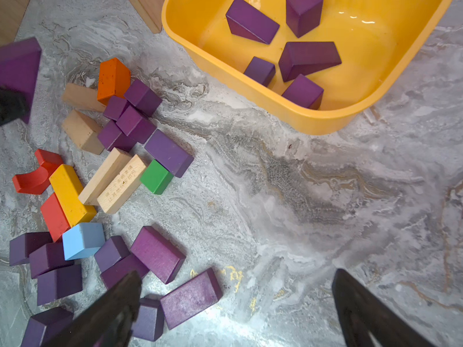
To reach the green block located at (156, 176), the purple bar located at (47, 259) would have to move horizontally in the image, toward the right.
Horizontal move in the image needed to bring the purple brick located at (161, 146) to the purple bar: left.
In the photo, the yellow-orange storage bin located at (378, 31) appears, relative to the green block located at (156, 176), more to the right.
